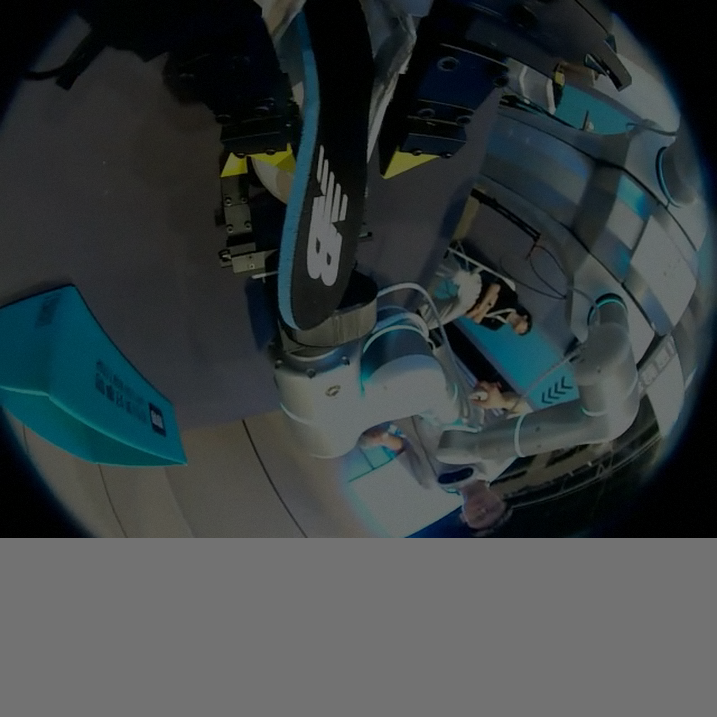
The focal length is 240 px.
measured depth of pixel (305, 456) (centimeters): 123
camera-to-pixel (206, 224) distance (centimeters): 20
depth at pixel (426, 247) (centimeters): 43
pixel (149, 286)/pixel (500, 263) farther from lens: pixel (500, 263)
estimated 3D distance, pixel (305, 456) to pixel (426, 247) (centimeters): 167
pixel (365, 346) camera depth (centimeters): 30
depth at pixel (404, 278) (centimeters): 46
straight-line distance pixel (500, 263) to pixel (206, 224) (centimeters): 237
